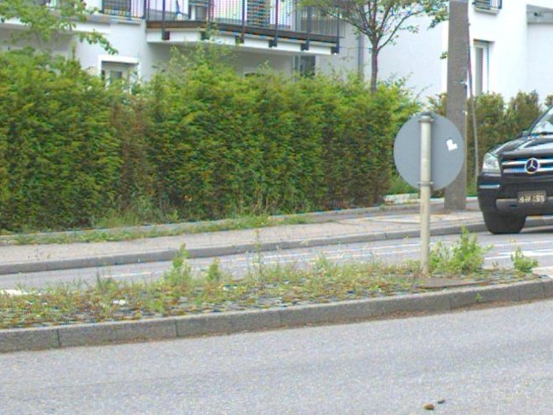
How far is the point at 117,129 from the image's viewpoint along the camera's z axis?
3481cm

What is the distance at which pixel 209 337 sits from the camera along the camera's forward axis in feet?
61.2

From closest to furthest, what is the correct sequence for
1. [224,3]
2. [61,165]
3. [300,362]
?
[300,362] → [61,165] → [224,3]

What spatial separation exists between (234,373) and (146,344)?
1780mm

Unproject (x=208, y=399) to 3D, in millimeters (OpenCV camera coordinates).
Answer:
(-346, 977, 15046)

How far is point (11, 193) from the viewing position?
33.5 m

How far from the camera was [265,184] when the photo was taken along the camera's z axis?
1470 inches

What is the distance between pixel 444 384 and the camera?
16.0 m

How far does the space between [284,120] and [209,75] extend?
4.01 m

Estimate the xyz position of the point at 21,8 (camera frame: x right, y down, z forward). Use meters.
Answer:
(-3.39, -2.63, 39.24)

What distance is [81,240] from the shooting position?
33.1 metres

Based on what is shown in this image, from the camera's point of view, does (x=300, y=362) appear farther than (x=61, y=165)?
No

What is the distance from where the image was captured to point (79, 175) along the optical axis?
3437 centimetres

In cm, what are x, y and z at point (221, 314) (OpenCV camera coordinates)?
(-36, 68, 1880)

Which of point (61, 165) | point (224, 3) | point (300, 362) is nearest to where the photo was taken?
point (300, 362)

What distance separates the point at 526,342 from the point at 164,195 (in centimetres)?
1750

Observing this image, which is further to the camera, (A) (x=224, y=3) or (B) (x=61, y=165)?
(A) (x=224, y=3)

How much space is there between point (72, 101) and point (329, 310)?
1515 centimetres

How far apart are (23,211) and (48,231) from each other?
0.39 meters

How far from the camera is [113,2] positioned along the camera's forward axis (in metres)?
47.4

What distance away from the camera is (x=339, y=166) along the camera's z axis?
38.8m

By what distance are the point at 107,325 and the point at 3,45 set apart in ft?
64.7
